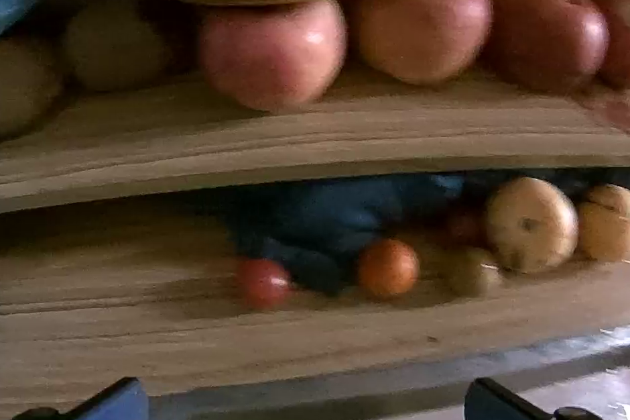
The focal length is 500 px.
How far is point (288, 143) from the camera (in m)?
0.215
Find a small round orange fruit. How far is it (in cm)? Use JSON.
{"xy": [389, 267], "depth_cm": 23.7}
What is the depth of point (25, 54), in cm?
19.0
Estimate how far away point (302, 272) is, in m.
0.249
